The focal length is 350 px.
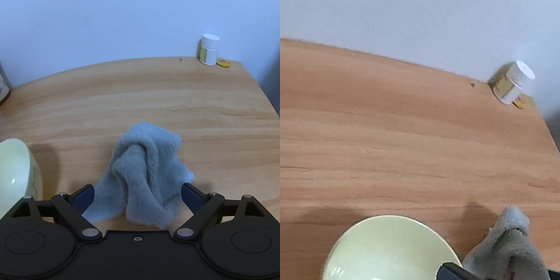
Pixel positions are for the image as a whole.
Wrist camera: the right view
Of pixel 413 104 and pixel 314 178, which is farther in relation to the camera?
pixel 413 104

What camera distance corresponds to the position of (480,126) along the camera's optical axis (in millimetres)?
495

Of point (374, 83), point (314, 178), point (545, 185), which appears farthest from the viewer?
point (545, 185)

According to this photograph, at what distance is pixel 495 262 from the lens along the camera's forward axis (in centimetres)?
31.9

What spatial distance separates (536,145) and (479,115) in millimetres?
121

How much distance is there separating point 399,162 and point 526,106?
0.34m

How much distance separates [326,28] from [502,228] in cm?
29.6

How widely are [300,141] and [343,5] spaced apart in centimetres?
16.8

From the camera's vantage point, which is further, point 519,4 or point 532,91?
point 532,91

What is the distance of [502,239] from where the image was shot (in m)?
0.32

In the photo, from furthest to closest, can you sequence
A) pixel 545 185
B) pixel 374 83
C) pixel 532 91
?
pixel 532 91, pixel 545 185, pixel 374 83

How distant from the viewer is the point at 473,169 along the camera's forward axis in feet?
1.41

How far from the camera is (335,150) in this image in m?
0.34

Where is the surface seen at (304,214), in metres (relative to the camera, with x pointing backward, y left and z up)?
(-0.277, 0.097, -0.063)

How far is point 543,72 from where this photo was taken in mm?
573

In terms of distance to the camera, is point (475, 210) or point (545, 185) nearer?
point (475, 210)

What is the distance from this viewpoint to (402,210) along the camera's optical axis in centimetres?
33.6

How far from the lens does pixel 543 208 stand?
0.47m

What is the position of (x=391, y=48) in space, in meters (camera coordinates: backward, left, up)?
(-0.449, 0.034, 0.121)

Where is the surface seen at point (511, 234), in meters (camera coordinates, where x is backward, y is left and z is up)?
(-0.320, -0.092, -0.087)

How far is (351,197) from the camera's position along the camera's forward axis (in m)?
0.31

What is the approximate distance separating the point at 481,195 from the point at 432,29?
216 mm

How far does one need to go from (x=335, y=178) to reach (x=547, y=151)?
1.297ft
